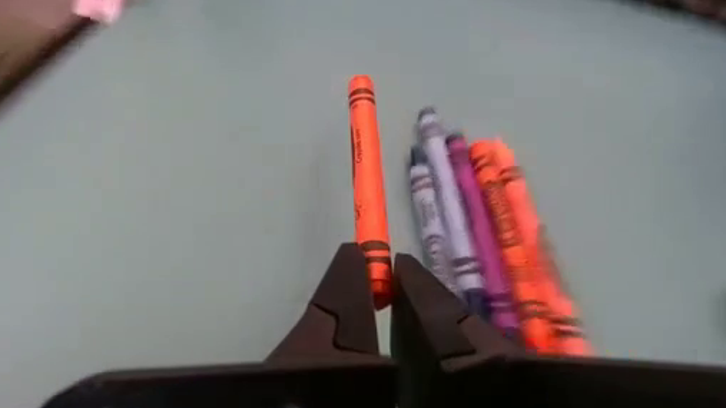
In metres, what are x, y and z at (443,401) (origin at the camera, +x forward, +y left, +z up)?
(0.064, -0.011, -0.027)

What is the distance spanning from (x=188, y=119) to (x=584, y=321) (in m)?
0.16

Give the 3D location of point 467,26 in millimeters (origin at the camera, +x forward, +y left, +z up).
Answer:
(225, -50, 86)

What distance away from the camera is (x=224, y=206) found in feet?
0.52

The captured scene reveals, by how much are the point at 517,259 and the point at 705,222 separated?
8.0cm

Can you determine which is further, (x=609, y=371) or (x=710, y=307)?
(x=710, y=307)

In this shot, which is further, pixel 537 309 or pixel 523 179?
pixel 523 179

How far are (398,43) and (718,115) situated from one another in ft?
0.47

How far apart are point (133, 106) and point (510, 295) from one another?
0.512ft

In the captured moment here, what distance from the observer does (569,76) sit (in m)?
0.21

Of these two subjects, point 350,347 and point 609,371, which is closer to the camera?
point 609,371

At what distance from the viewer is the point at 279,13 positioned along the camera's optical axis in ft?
0.71

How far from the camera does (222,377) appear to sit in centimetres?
3.5

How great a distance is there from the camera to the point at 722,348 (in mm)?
152

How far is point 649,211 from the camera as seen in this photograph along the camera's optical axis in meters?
0.18

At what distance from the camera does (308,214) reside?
0.16m

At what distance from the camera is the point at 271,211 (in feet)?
0.53

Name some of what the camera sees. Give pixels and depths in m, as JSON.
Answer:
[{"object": "orange crayon", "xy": [365, 165], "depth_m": 0.121}]
